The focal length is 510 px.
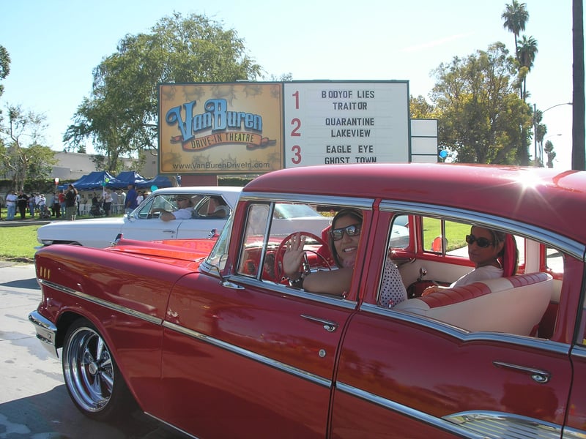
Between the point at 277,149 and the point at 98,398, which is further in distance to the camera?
the point at 277,149

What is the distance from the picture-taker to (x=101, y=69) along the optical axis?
41.2m

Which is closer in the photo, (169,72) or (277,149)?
(277,149)

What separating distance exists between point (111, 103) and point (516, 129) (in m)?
27.8

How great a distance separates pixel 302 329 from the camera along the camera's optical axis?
7.14 ft

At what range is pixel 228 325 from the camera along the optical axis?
245 cm

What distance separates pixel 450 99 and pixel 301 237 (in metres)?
35.6

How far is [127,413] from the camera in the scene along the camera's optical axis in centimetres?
317

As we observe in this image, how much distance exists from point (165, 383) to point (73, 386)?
1220 mm

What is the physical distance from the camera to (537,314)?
2.30 meters

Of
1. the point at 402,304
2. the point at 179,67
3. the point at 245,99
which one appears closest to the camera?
the point at 402,304

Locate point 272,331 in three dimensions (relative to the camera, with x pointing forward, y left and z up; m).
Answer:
(2.27, 0.09, -0.50)

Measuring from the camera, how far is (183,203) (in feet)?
26.2

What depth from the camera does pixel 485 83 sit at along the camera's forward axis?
3438cm

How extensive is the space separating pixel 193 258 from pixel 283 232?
0.87m

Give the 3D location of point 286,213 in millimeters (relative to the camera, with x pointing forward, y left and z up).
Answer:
(2793, 38, 34)

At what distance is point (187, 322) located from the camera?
2631 millimetres

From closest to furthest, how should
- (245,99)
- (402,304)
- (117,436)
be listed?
(402,304) → (117,436) → (245,99)

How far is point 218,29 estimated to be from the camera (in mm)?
37906

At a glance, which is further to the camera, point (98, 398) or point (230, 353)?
point (98, 398)

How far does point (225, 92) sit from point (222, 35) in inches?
889

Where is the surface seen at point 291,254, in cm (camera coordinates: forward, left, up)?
(266, 1, -18)

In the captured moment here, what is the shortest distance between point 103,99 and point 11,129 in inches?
369
